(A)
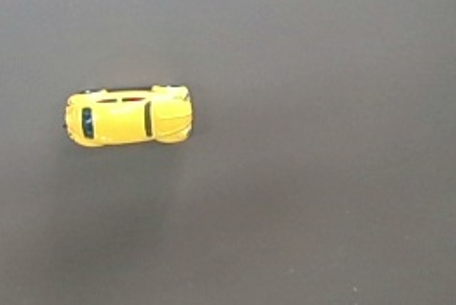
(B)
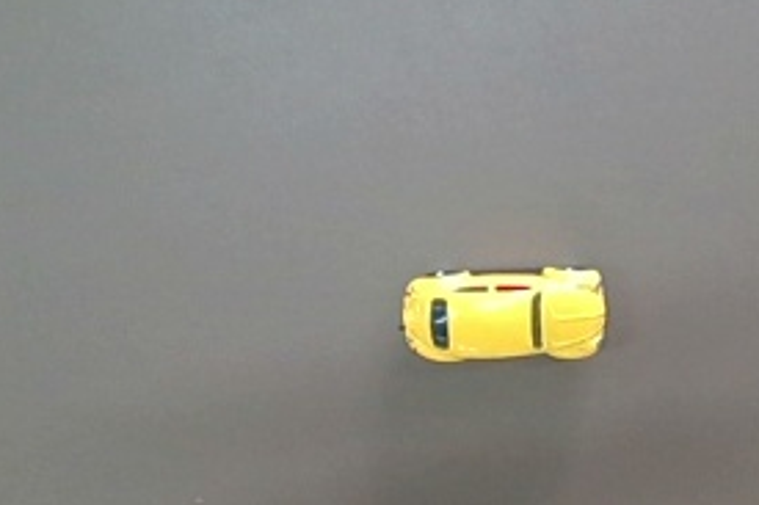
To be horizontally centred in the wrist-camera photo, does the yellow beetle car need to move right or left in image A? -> Right.
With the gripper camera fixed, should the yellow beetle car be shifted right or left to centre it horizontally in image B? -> Left.
